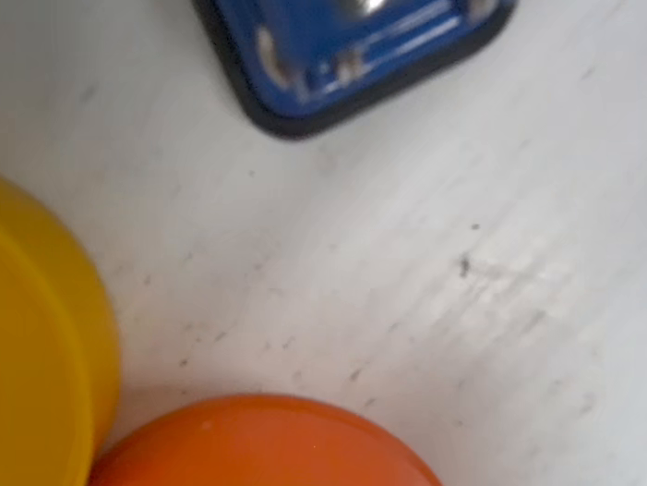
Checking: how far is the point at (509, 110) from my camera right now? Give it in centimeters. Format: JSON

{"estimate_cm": 8.7}

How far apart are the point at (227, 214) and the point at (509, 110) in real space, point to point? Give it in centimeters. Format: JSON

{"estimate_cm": 4.0}

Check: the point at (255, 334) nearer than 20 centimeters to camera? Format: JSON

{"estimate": true}

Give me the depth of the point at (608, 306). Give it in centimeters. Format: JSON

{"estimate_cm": 9.3}

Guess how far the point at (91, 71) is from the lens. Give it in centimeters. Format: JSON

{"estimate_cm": 8.3}

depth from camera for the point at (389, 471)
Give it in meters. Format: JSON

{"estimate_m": 0.083}

